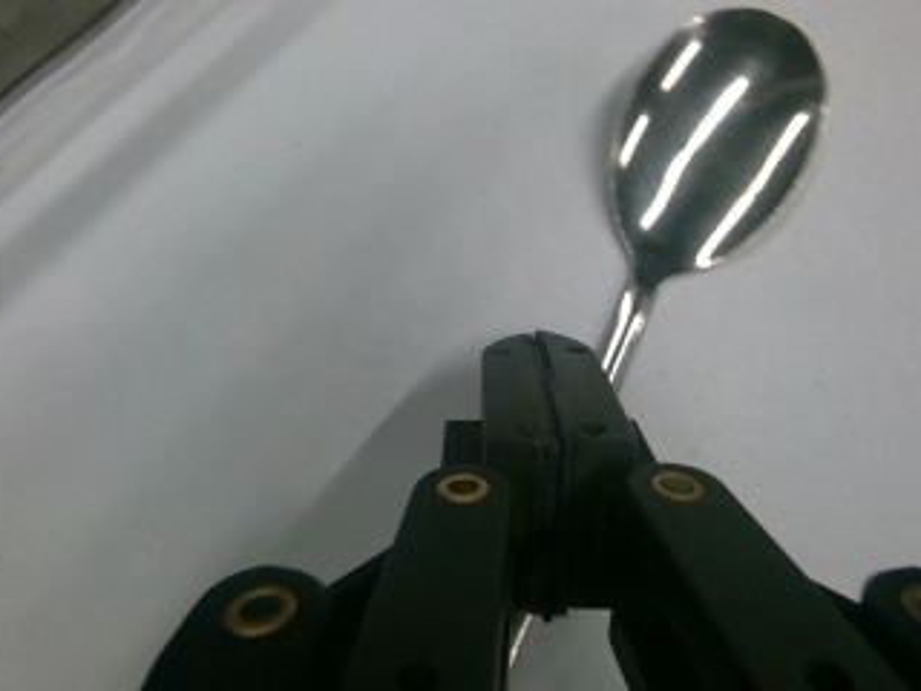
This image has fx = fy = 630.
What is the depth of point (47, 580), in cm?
10.1
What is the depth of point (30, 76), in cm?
12.4
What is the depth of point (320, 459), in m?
0.11
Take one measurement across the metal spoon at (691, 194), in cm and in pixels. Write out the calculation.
Physical size ≈ 3.3 cm
Edges: (616, 140), (750, 236)
Size in the image = √((750 − 616)² + (236 − 140)²) = 165 px
